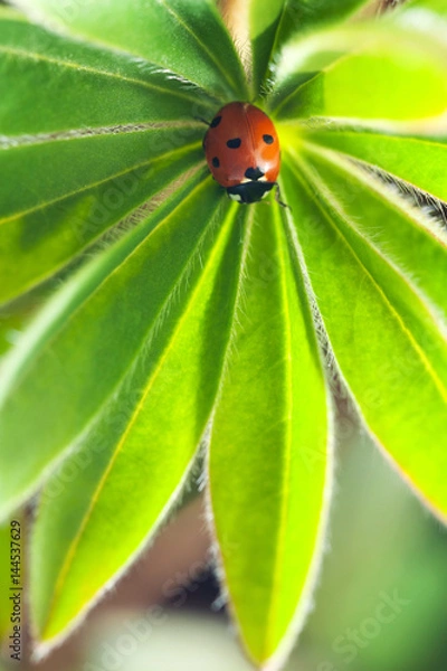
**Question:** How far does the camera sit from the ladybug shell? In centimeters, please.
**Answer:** 6.9 centimetres

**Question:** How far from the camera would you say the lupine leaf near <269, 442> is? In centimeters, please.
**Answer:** 7.3 centimetres

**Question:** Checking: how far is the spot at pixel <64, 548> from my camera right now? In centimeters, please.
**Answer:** 6.9 centimetres

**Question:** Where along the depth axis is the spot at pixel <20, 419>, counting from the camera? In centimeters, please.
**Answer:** 6.0 centimetres

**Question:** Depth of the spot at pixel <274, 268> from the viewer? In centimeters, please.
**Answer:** 7.6 centimetres

